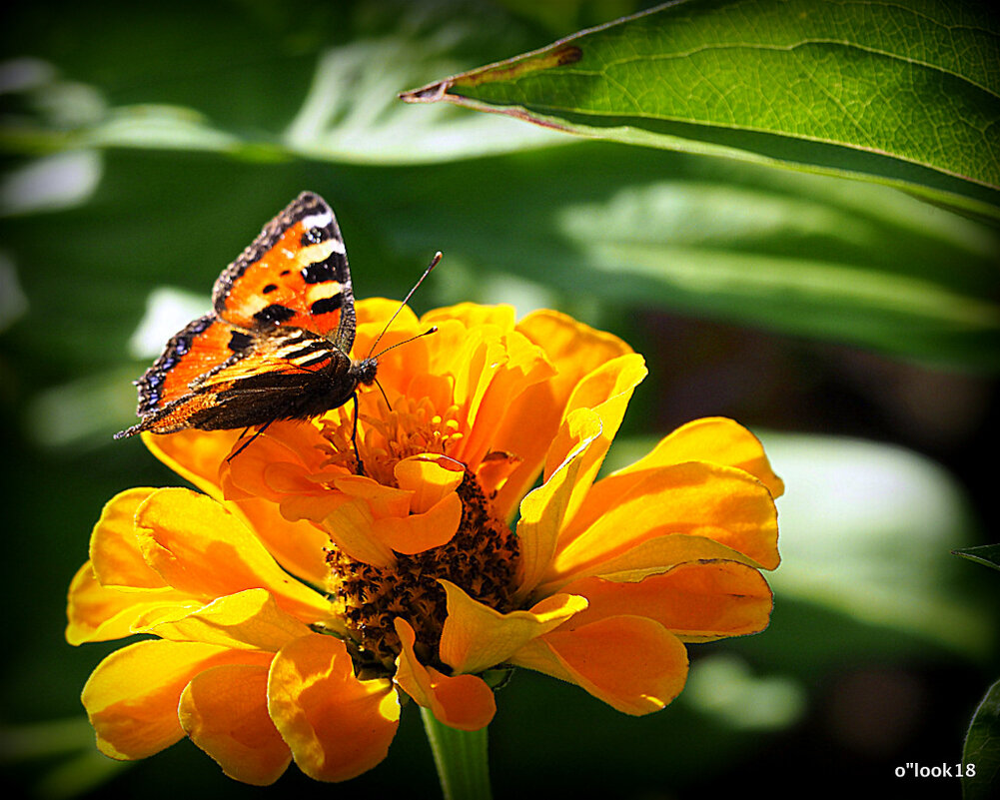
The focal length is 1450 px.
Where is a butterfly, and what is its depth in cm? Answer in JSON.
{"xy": [265, 336], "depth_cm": 14.8}
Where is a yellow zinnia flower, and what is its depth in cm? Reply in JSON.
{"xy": [422, 555], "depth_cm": 14.5}
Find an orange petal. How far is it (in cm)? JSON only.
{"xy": [676, 512], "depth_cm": 13.9}
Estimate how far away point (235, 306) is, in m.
0.152
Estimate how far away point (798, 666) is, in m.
0.198
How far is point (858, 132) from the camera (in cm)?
13.6
